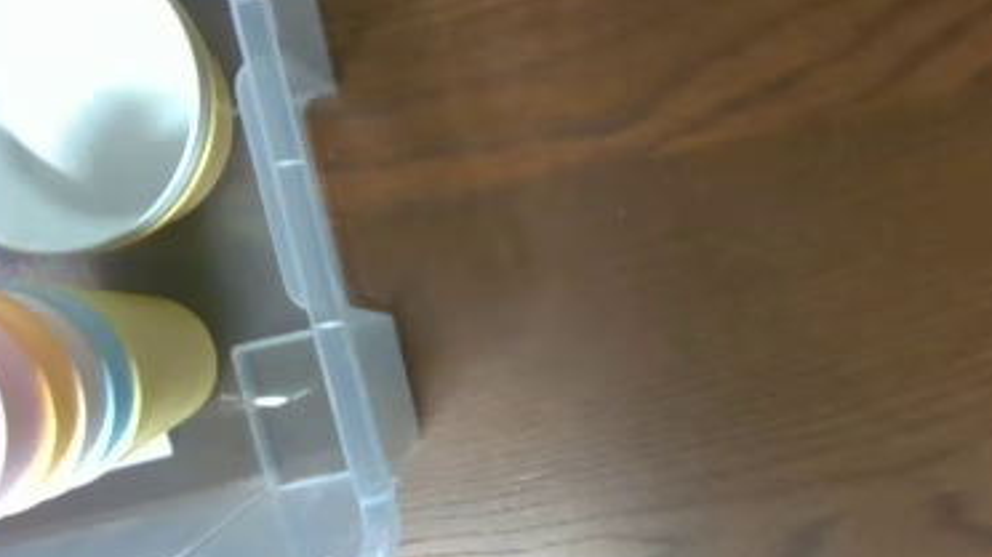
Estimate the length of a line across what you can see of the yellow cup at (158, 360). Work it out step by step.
Actual size ≈ 5.5 cm
Endpoints: (132, 293), (182, 420)
Size in pixels = sqrt((182 - 132)^2 + (420 - 293)^2) = 136 px
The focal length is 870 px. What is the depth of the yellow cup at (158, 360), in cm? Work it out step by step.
Distance from the camera = focal length * actual size / size in pixels = 870 * 5.5 / 136 = 35.2 cm
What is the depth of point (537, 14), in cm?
38.4
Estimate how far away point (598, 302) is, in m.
0.398
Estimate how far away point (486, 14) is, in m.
0.384
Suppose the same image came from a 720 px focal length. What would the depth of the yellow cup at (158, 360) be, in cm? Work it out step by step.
Distance from the camera = focal length * actual size / size in pixels = 720 * 5.5 / 136 = 29.1 cm
